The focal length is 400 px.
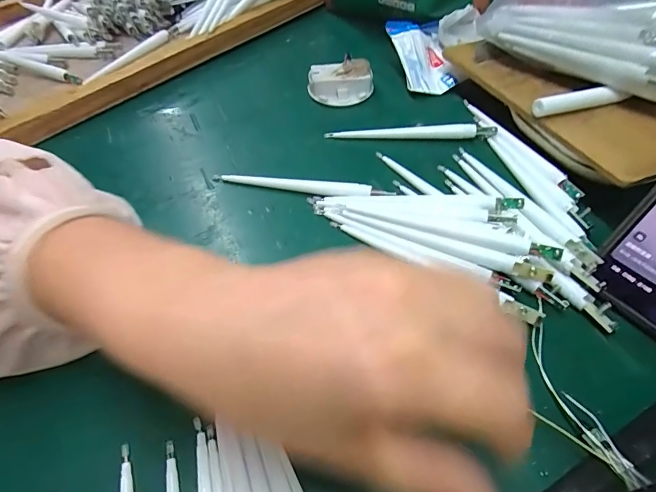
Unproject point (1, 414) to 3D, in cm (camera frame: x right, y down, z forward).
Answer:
(-17.6, 9.1, 21.8)

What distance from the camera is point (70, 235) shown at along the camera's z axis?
0.17m

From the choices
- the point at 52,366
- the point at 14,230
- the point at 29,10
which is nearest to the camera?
the point at 14,230

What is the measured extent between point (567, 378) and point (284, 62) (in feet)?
1.31

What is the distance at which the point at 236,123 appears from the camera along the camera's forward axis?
0.37 m

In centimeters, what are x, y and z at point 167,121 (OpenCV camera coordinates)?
(-15.2, -11.7, 38.1)

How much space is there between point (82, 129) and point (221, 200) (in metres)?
0.17

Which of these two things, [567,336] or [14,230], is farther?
[567,336]

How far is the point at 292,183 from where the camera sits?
1.022ft

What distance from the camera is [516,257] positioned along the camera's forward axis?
0.24m

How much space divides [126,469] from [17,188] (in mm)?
140

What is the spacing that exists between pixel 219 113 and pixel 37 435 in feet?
0.94

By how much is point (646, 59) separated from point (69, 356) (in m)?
0.41

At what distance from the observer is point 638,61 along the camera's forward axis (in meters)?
0.28

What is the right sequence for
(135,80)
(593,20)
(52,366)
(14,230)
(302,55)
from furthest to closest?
(302,55), (135,80), (593,20), (52,366), (14,230)

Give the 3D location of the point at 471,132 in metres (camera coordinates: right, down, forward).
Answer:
(0.121, -0.095, 0.340)

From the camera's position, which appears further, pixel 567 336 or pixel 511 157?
pixel 511 157

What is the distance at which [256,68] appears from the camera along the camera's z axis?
44.4 cm

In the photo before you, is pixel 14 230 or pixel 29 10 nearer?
pixel 14 230

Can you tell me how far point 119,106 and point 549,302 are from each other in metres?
0.41

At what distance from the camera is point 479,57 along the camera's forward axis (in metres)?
0.36

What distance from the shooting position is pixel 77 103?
1.204 ft

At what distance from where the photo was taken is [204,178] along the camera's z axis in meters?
0.33
